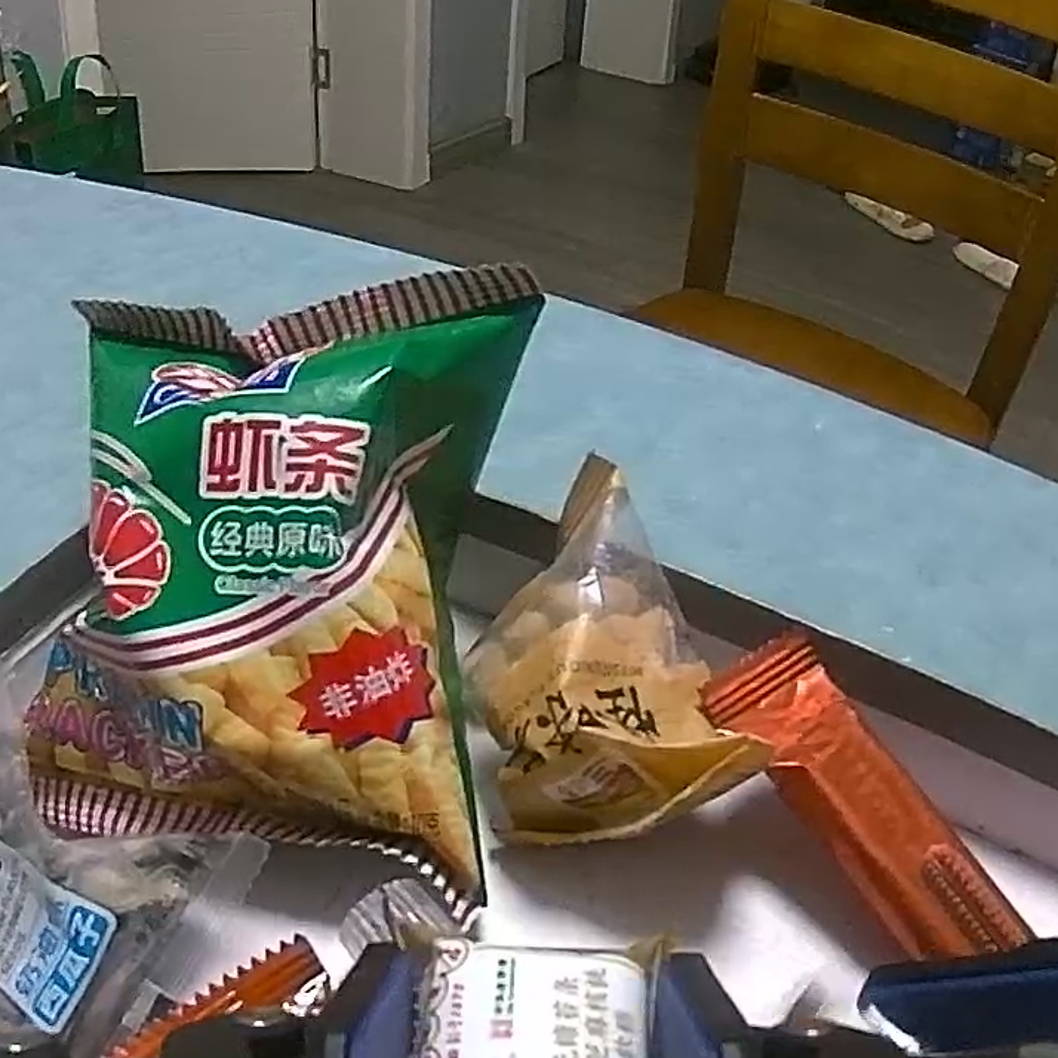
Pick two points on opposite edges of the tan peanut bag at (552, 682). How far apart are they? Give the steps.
Physical size ≈ 4.8 cm
Endpoints: (482, 721), (679, 614)
Apparent size = √((679 − 482)² + (721 − 614)²) = 224 px
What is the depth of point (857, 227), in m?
2.382
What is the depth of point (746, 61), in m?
1.019
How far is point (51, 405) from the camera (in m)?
0.362
